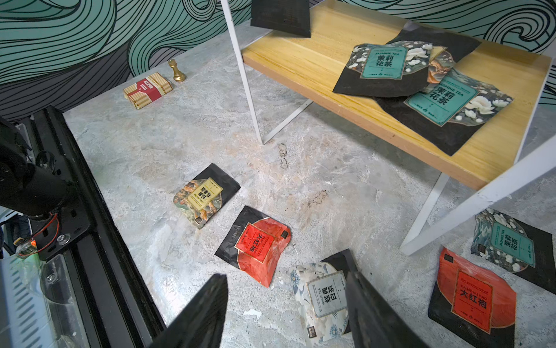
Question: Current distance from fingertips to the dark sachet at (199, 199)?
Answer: 261 millimeters

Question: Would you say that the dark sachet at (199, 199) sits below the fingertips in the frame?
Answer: no

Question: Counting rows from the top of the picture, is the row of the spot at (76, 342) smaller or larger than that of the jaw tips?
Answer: larger

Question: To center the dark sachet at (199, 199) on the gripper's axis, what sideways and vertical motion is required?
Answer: left 137 millimeters, then down 92 millimeters

